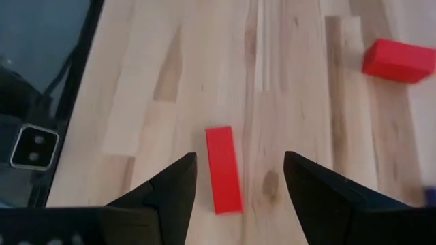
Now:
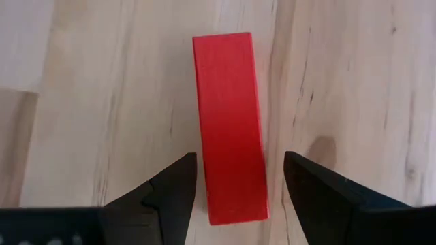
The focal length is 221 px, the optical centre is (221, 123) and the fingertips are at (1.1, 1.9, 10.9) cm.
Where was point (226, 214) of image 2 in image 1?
[223, 208]
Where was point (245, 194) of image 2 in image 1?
[230, 198]
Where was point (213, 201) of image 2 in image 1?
[215, 201]
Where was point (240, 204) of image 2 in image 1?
[228, 202]
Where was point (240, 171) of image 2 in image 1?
[227, 186]
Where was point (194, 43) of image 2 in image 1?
[206, 131]
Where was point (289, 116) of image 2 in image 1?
[253, 160]
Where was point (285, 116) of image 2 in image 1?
[251, 160]
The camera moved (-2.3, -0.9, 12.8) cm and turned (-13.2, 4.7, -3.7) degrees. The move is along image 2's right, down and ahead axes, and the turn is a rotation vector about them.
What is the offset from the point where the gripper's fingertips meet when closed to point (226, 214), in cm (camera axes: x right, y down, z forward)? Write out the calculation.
Same point in image 1: (223, 208)
Lens distortion: small
With the camera's turn undone = (223, 208) rotated by (13.2, -4.7, 3.7) degrees = (202, 153)
Shift in y = 153 − 214 = -61 px
Pixels from centre = 153 − 123 = 30 px
Depth = (focal length × move down − pixels from centre × move ahead) ÷ shift = (221 × (-0.9) − 30 × 12.8) ÷ (-61) = (-198.9 − 384) ÷ (-61) = -582.9 ÷ (-61) = 9.6 cm
Right of the camera = (x − centre x) × depth ÷ focal length = (226 − 221) × 9.6 ÷ 221 = 0.2 cm
Down from the camera = (y − centre y) × depth ÷ focal length = (214 − 123) × 9.6 ÷ 221 = 4.0 cm
From the fingertips = (right, down, depth) − fingertips = (0.2, 4.0, 9.6) − (1.1, 1.9, 10.9) = (-0.9, 2.1, -1.3) cm
If I closed now, would that point be between the fingertips? maybe
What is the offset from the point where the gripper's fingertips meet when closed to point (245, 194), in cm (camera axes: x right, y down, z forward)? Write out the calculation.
Same point in image 1: (230, 198)
Lens distortion: small
With the camera's turn undone = (230, 198) rotated by (13.2, -4.7, 3.7) degrees = (209, 144)
Shift in y = 144 − 194 = -50 px
Pixels from centre = 144 − 123 = 21 px
Depth = (focal length × move down − pixels from centre × move ahead) ÷ shift = (221 × (-0.9) − 21 × 12.8) ÷ (-50) = (-198.9 − 268.8) ÷ (-50) = -467.7 ÷ (-50) = 9.4 cm
Right of the camera = (x − centre x) × depth ÷ focal length = (245 − 221) × 9.4 ÷ 221 = 1.0 cm
Down from the camera = (y − centre y) × depth ÷ focal length = (194 − 123) × 9.4 ÷ 221 = 3.0 cm
From the fingertips = (right, down, depth) − fingertips = (1.0, 3.0, 9.4) − (1.1, 1.9, 10.9) = (-0.1, 1.1, -1.5) cm
If I closed now, would that point be between the fingertips? yes
